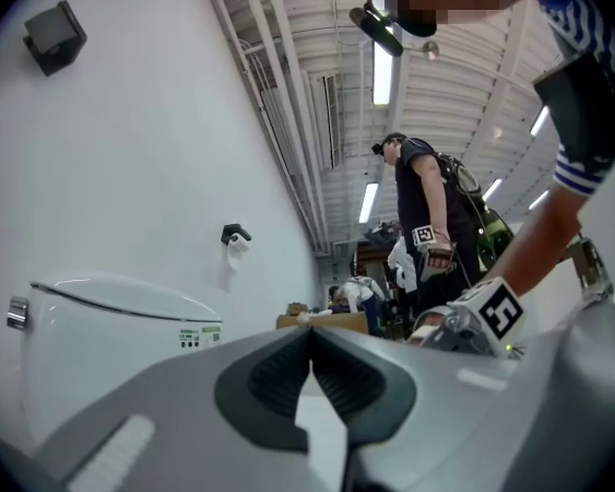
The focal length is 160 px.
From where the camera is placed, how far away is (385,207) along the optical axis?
3.447 metres

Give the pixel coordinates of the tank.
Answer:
(105,320)

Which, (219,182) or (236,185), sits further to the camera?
(236,185)

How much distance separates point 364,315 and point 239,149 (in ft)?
5.609

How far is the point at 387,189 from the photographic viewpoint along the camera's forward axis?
2.991 metres

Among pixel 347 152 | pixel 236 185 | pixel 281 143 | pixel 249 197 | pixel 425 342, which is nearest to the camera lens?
pixel 425 342

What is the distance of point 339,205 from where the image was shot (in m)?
3.431

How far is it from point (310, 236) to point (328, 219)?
0.581 meters

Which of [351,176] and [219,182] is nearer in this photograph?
[219,182]

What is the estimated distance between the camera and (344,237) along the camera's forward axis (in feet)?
13.119

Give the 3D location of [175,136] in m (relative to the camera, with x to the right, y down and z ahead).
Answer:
(-0.576, -0.479, 0.518)

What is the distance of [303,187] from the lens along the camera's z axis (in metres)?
2.617

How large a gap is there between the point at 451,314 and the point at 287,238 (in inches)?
82.60

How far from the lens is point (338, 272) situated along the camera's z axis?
4.141 metres

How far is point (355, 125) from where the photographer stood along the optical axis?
6.250 feet

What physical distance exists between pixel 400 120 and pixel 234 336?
2.851m

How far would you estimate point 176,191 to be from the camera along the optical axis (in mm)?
555

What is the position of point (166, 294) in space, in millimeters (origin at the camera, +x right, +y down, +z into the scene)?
(-246, 86, 229)
